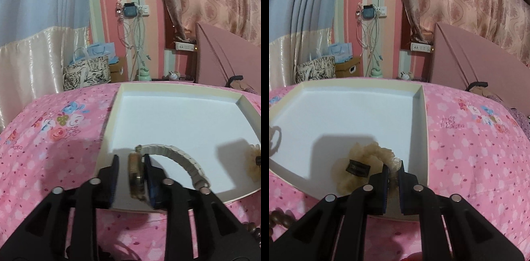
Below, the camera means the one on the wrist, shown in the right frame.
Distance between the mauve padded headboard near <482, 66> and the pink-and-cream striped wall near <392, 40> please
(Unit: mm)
Estimated: 708 millimetres.
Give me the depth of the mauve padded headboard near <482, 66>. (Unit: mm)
I'd estimate 691 millimetres.
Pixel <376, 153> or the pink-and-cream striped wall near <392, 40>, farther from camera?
The pink-and-cream striped wall near <392, 40> is further.
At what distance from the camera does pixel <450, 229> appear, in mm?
50 millimetres, roughly.
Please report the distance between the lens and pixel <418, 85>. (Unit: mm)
Depth: 249 millimetres.
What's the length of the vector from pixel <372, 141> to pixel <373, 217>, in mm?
Looks like 104 millimetres.
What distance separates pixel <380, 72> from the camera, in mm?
Depth: 879 millimetres.
